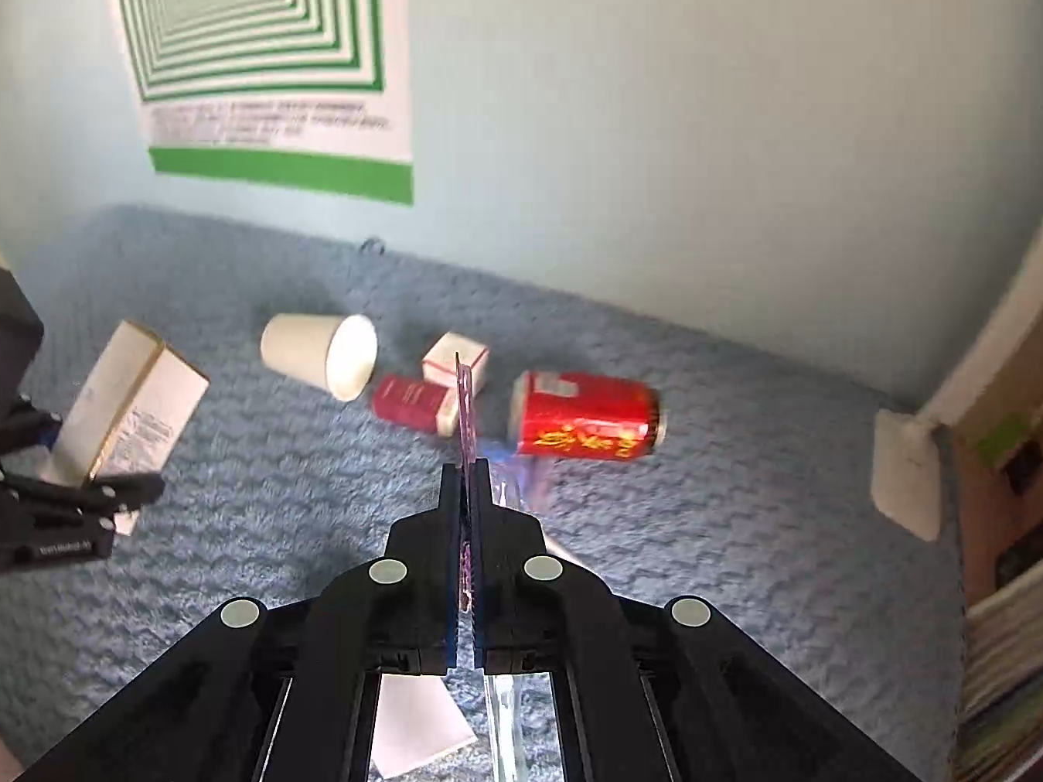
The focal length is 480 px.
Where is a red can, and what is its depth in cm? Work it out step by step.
Pixel: (583, 417)
Edge pixels: (585, 459), (588, 374)
Size in the image = sqrt((588 - 585)^2 + (459 - 374)^2) = 85 px
True size ≈ 6.3 cm
Distance = focal length * true size / size in the image = 480 * 6.3 / 85 = 35.6 cm
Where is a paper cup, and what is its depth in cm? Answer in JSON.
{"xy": [324, 355], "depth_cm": 36.5}
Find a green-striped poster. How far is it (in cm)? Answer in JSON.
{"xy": [258, 11], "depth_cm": 37.4}
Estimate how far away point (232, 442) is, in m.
0.375
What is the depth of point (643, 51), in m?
0.302
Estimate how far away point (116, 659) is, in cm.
23.4
